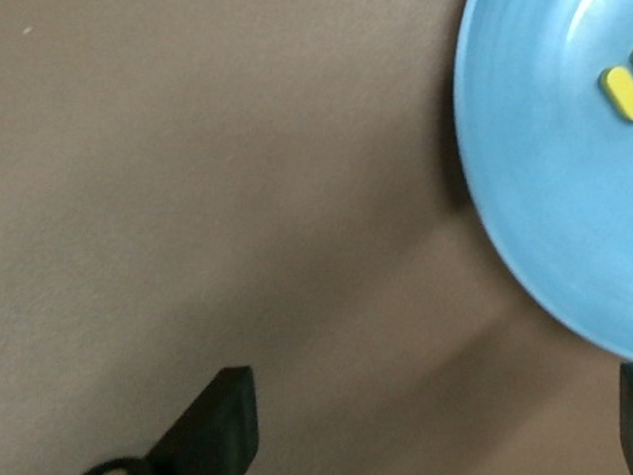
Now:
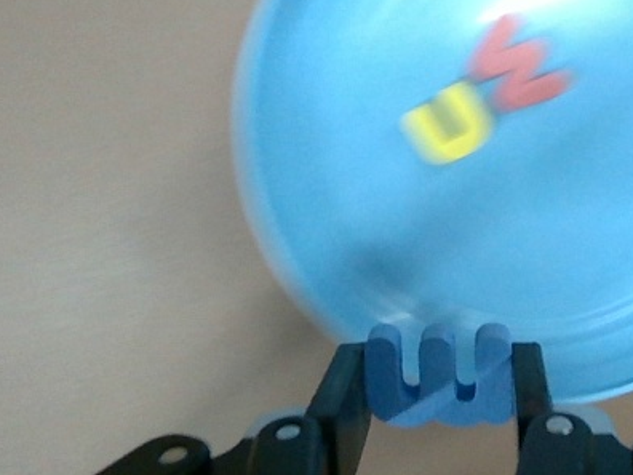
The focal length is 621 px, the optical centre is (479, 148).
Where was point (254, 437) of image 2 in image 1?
on the gripper
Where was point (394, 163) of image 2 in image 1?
[593, 123]
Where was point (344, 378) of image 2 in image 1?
on the gripper
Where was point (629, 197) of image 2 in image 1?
out of view
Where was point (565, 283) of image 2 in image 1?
out of view
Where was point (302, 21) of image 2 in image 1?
out of view
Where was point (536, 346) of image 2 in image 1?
on the gripper
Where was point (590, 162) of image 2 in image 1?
out of view
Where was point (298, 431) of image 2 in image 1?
on the gripper
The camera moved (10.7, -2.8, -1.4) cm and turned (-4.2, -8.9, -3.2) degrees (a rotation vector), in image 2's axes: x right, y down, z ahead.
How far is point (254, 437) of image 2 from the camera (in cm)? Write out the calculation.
In image 1: it moves with the camera, so can't triangulate
Depth by eye ≈ 11.8 cm
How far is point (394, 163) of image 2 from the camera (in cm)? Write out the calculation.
In image 1: (593, 123)
Lens distortion: small
Without the rotation = (593, 123) rotated by (4.2, 8.9, 3.2) degrees = (700, 85)
Shift in x = 700 - 394 = 306 px
Pixels from centre = 700 - 479 = 221 px
Depth = (focal length * move right - pixels from centre * move ahead) / shift = (621 * 10.7 - 221 * (-1.4)) / 306 = (6644.7 - (-309.4)) / 306 = 6954.1 / 306 = 22.7 cm
